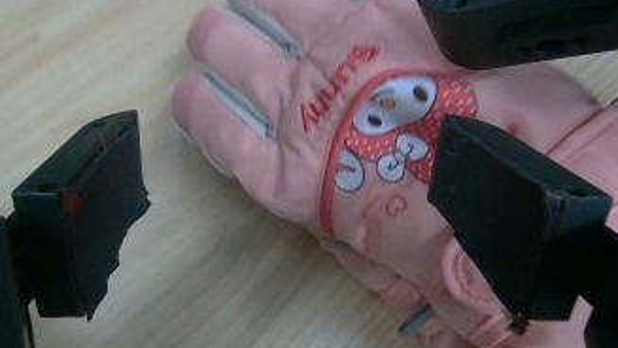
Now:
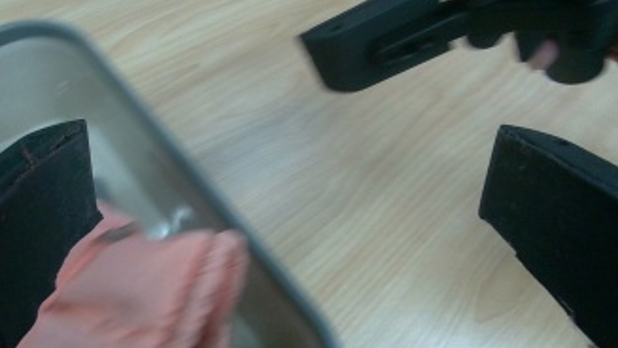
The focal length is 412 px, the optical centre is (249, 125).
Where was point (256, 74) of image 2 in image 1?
[128, 43]
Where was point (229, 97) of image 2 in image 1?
[79, 89]
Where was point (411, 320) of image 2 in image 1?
out of view
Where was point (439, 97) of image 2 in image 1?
hidden
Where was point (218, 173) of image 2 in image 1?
hidden
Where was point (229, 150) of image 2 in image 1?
hidden
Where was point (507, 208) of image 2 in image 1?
on the gripper
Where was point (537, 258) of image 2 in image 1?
on the gripper
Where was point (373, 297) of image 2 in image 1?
out of view
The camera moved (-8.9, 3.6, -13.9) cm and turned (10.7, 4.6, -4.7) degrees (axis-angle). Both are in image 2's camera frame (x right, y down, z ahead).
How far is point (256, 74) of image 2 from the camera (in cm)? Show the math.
In image 1: (128, 43)
Lens distortion: small
Without the rotation = (128, 43) rotated by (-10.7, -4.6, 4.7) degrees = (98, 109)
Disparity in x = 98 - 256 = -158 px
Pixels from centre = 98 - 249 = -151 px
Depth = (focal length * move right - pixels from centre * move ahead) / disparity = (412 * (-8.9) - (-151) * (-13.9)) / (-158) = (-3666.8 - 2098.9) / (-158) = -5765.7 / (-158) = 36.5 cm
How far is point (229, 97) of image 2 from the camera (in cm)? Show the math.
In image 1: (79, 89)
Lens distortion: small
Without the rotation = (79, 89) rotated by (-10.7, -4.6, 4.7) degrees = (40, 150)
Disparity in x = 40 - 229 = -189 px
Pixels from centre = 40 - 249 = -209 px
Depth = (focal length * move right - pixels from centre * move ahead) / disparity = (412 * (-8.9) - (-209) * (-13.9)) / (-189) = (-3666.8 - 2905.1) / (-189) = -6571.9 / (-189) = 34.8 cm
